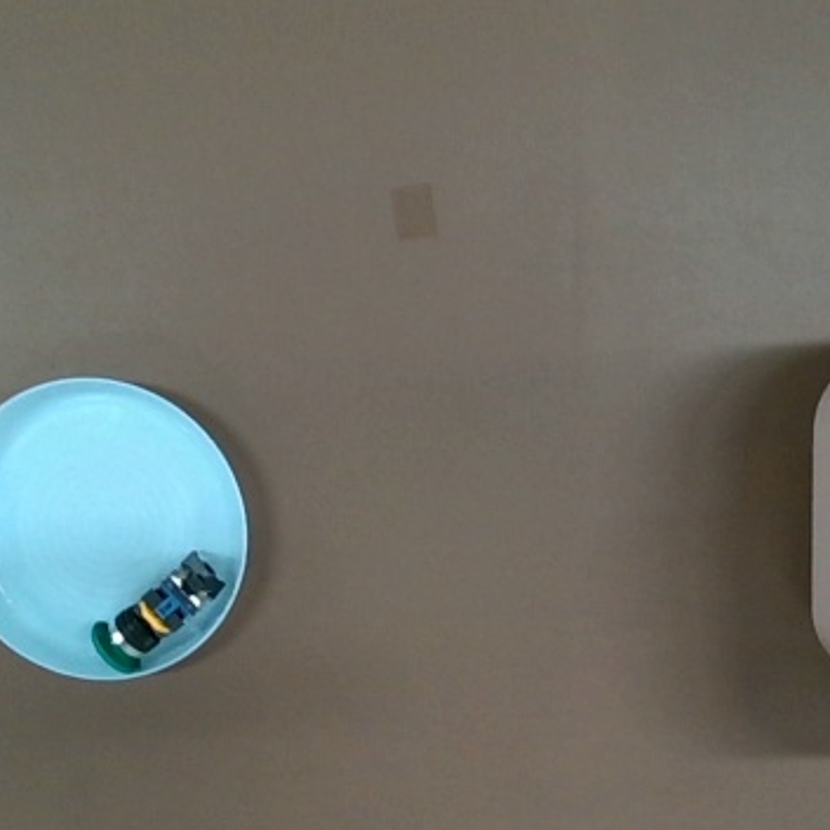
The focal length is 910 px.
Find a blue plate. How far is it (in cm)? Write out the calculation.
Pixel: (55, 527)
Endpoints: (96, 379), (96, 680)
Size in pixels = 680 - 379 = 301 px
Real size ≈ 18.3 cm
Distance from the camera = focal length · real size / size in pixels = 910 · 18.3 / 301 = 55.3 cm
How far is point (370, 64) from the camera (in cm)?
51.2
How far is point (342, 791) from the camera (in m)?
0.587
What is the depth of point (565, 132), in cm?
51.5
